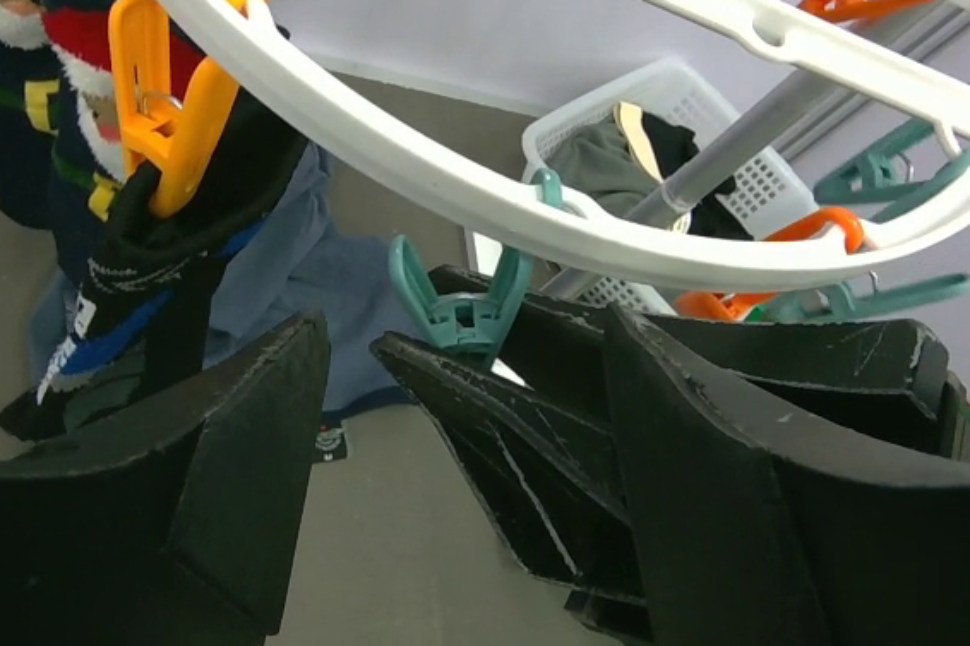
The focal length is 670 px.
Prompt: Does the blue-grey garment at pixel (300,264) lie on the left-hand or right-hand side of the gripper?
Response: Left.

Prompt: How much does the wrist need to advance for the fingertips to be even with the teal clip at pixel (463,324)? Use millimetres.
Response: Approximately 14 millimetres.

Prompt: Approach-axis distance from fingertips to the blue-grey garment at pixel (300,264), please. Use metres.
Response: Approximately 0.252 metres.

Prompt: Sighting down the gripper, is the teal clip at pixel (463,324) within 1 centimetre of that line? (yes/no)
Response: No.

